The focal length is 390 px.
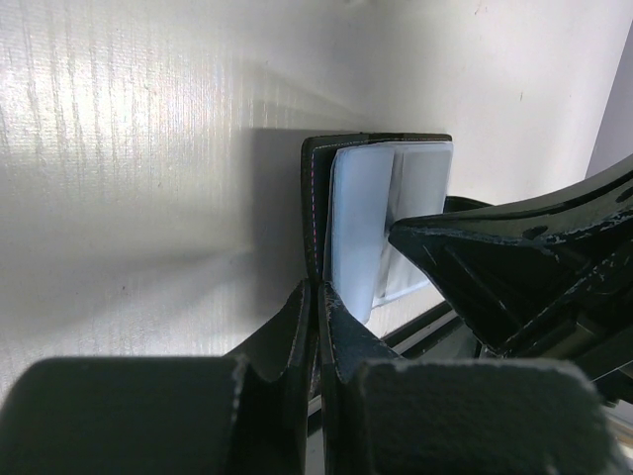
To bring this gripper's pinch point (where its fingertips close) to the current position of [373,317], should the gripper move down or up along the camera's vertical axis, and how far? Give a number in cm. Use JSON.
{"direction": "down", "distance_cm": 3.1}

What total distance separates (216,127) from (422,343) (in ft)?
0.831

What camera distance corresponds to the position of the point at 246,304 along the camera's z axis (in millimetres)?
166

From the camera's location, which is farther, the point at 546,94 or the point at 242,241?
the point at 546,94

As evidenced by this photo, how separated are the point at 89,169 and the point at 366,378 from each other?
10.5cm

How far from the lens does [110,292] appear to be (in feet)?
0.401

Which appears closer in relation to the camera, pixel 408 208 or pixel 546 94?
pixel 408 208

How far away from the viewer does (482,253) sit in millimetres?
173

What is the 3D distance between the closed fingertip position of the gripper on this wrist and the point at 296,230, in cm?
3.4

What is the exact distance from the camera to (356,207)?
0.173m

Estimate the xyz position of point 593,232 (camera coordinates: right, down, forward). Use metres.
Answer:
(0.095, -0.003, 0.132)

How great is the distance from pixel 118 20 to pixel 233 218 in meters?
0.071

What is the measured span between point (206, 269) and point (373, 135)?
10.1 centimetres

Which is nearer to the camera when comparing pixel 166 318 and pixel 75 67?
pixel 75 67

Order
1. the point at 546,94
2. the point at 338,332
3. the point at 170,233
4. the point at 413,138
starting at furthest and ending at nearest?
the point at 546,94, the point at 413,138, the point at 170,233, the point at 338,332

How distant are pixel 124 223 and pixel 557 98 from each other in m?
0.431

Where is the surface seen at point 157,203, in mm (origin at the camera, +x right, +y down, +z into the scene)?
(-51, -12, 125)

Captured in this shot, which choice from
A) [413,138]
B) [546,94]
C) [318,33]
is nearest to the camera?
[318,33]

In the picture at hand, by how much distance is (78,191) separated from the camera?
107 mm

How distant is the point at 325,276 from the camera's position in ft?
0.533

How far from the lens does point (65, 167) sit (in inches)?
4.08

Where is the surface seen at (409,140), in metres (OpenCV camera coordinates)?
(0.051, -0.055, 0.214)

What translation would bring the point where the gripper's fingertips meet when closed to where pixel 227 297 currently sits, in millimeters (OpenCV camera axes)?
(-35, 6, 8)

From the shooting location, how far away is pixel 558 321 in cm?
15.0

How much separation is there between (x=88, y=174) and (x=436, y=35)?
18.8 centimetres

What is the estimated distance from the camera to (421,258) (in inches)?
7.89

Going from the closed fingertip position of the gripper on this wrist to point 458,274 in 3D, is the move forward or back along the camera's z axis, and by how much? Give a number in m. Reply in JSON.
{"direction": "forward", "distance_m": 0.039}
